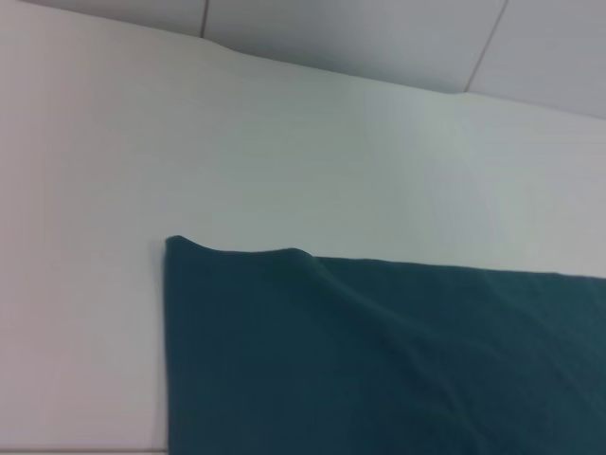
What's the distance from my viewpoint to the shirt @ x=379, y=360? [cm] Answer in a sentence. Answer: The camera is separated from the shirt @ x=379, y=360 by 37.1 centimetres.
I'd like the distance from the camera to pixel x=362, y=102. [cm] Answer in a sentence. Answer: The distance between the lens and pixel x=362, y=102 is 70.7 centimetres.
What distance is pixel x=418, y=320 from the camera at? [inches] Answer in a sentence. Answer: Along the camera's viewing axis, pixel x=418, y=320 is 16.2 inches out.
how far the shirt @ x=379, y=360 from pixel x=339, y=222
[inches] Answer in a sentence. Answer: The shirt @ x=379, y=360 and pixel x=339, y=222 are 5.9 inches apart.
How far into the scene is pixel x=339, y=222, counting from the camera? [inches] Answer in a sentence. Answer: From where the picture was taken, pixel x=339, y=222 is about 19.3 inches away.
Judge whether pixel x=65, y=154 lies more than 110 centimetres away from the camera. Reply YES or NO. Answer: NO
